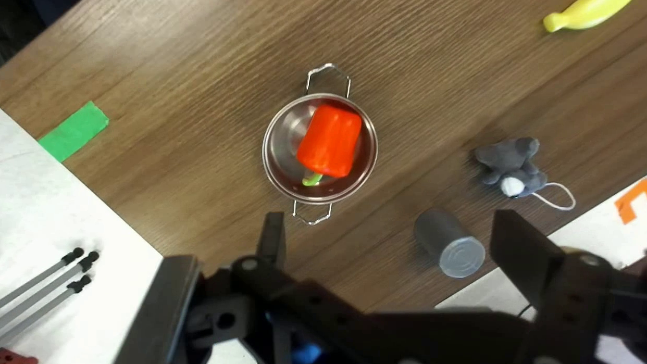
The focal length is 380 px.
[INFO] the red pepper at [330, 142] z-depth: 317 millimetres
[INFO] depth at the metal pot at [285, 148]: 345 millimetres
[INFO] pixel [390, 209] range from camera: 387 millimetres
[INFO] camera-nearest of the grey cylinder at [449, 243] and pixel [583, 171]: the grey cylinder at [449, 243]
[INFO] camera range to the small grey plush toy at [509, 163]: 360 millimetres
